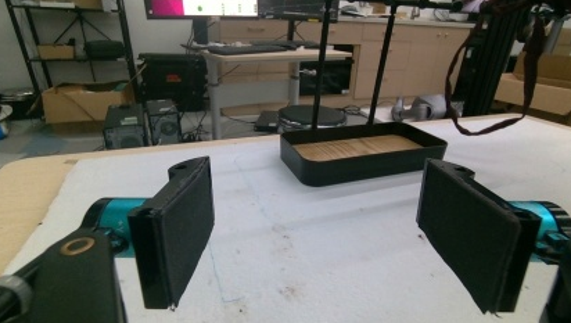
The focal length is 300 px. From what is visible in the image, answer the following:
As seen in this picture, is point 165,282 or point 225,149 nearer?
point 165,282

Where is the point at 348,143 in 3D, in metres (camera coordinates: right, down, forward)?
(0.089, -0.025, 0.425)

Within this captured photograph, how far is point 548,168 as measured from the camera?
401 mm

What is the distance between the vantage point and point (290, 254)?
0.784 ft

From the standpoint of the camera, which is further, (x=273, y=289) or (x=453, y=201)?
(x=273, y=289)

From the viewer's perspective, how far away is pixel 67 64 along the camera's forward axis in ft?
8.891

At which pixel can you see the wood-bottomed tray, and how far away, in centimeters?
(361, 165), 34.1 centimeters

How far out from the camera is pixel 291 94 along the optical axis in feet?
7.077

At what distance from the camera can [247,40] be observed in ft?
8.240

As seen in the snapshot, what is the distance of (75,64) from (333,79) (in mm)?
2399

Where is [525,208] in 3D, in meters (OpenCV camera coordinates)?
(0.056, 0.011, 0.069)

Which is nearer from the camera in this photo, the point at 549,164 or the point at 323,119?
the point at 549,164

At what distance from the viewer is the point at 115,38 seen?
278.1cm

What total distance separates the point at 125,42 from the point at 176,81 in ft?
1.682

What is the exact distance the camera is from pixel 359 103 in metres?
3.149

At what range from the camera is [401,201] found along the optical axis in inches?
12.28

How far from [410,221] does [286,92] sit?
1.983 m

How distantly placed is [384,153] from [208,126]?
2.188 meters
